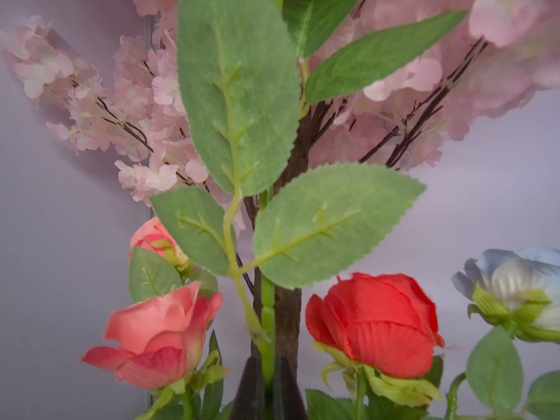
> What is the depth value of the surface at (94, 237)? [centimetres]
35.8
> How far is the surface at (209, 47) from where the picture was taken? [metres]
0.066
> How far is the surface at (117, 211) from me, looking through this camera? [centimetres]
39.8
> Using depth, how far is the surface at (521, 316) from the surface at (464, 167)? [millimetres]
304
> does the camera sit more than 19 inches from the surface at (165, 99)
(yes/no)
no
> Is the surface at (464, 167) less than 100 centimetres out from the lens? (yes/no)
yes
